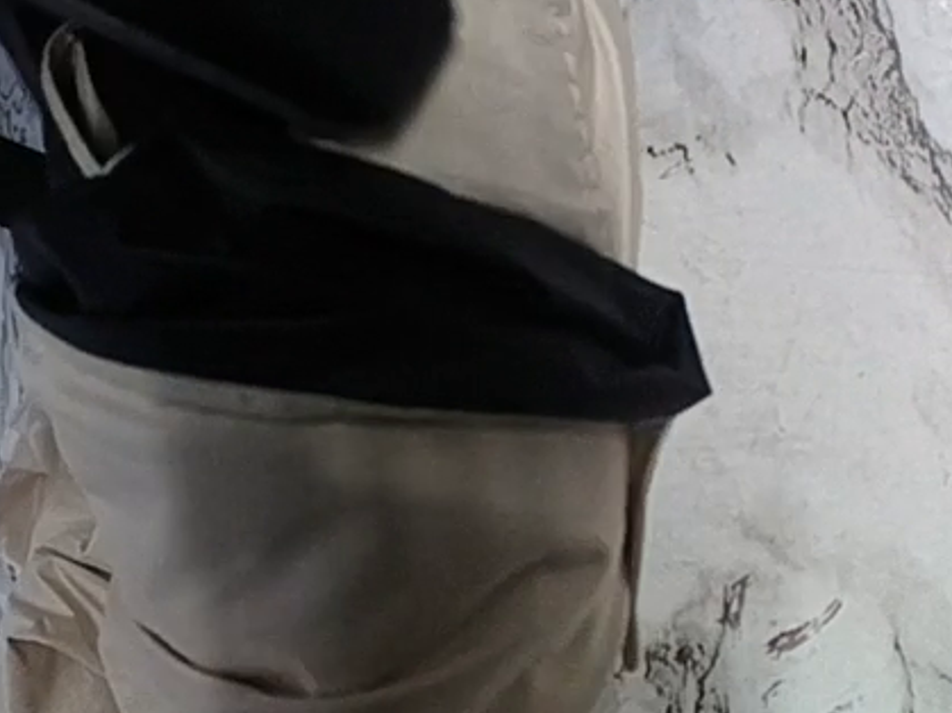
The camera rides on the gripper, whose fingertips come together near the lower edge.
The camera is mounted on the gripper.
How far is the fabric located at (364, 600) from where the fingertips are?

1.9 inches

